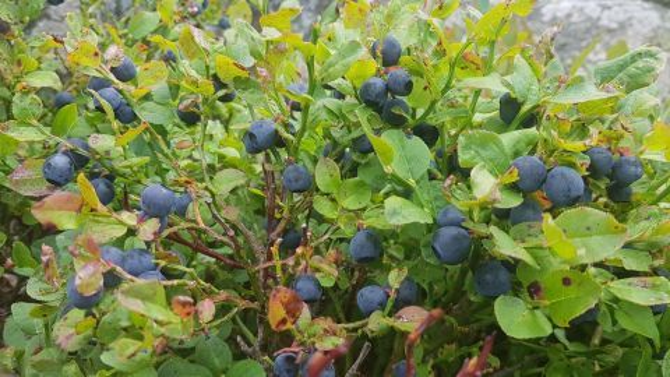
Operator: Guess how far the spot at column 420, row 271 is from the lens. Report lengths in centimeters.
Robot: 26.5 cm
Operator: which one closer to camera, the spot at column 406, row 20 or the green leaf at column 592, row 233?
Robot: the green leaf at column 592, row 233
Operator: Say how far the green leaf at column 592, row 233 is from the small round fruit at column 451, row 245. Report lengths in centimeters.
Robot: 2.8 cm
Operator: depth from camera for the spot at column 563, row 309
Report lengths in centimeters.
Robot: 23.6 cm
